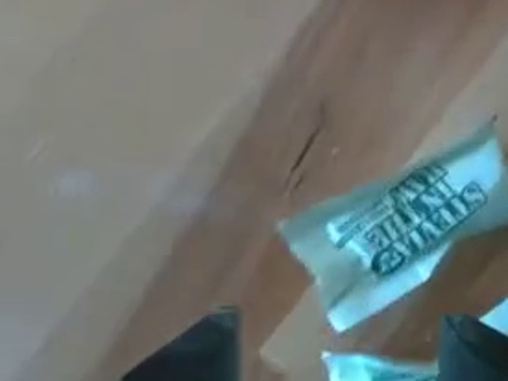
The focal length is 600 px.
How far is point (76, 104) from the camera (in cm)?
14.7
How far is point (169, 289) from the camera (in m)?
0.150
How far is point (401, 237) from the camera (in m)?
0.148
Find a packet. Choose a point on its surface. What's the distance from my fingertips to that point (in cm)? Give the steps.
Where the fingertips would meet: at (349, 343), depth ≈ 11.0 cm
Packet: at (370, 241), depth ≈ 14.7 cm
Ahead = object depth − fingertip depth = 14.7 − 11.0 = 3.7 cm
Right of the fingertips ≈ 0.9 cm
Down from the fingertips ≈ -1.8 cm
Distance = √(ahead² + right² + down²) = √(3.7² + 0.9² + (-1.8)²) = 4.2 cm
